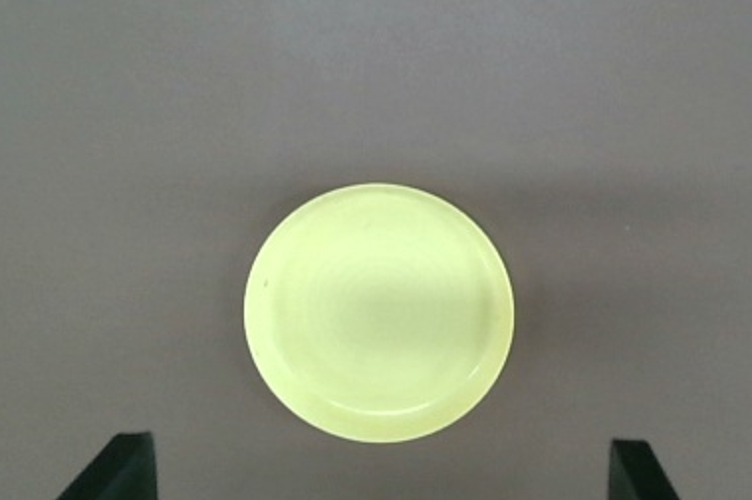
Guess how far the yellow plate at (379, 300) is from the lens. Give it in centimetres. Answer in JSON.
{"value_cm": 54.0}

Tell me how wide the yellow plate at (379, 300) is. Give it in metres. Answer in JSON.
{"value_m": 0.184}

